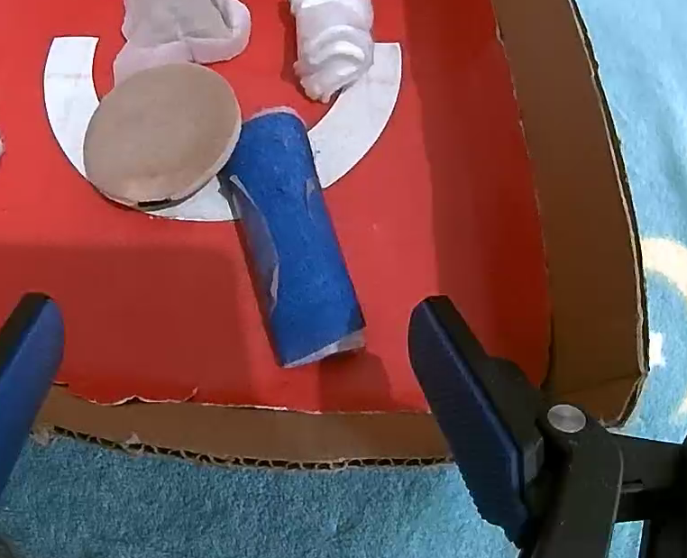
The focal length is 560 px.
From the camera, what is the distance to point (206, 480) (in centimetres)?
15.0

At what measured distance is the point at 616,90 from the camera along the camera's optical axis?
20.3 centimetres

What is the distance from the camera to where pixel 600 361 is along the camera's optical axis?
109mm

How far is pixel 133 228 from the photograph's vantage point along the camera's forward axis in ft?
0.541

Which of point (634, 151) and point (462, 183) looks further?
point (634, 151)

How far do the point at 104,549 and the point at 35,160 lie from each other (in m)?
0.131

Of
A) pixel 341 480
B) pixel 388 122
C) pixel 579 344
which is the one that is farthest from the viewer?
pixel 388 122

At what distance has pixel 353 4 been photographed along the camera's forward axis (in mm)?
178

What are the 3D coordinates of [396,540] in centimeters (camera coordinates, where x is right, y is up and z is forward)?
(1.8, -7.7, 15.0)

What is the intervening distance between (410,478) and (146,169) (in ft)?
0.397

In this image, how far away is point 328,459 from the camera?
0.372 ft

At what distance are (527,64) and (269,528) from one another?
15.0 centimetres

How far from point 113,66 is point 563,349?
0.579 feet

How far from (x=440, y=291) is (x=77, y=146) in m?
0.129

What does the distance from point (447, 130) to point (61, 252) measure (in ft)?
0.435

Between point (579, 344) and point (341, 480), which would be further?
point (341, 480)

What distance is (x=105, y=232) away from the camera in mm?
163

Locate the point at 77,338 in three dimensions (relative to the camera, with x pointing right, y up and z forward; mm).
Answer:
(-77, -20, 152)

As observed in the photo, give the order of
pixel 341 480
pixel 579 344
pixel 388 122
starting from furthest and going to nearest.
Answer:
pixel 388 122
pixel 341 480
pixel 579 344

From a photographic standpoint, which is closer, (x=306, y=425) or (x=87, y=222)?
(x=306, y=425)

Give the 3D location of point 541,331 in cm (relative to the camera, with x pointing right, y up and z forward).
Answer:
(5.2, -1.5, 14.0)

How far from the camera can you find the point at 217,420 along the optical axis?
0.132m

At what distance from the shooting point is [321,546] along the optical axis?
147mm
